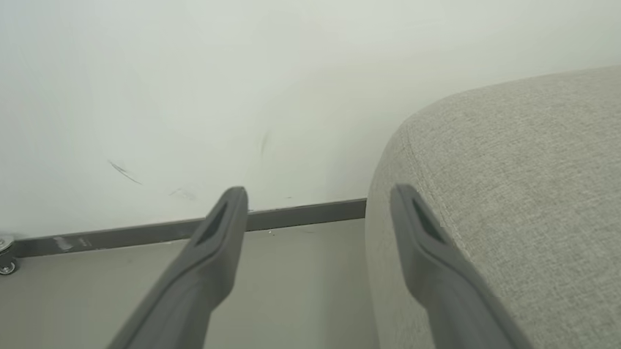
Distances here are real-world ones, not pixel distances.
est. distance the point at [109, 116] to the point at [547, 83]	61.2 cm
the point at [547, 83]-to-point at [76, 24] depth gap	22.5 cm
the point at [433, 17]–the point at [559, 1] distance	17.2 cm
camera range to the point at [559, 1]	52.1 cm
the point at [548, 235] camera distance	17.9 cm
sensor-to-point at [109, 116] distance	61.1 cm
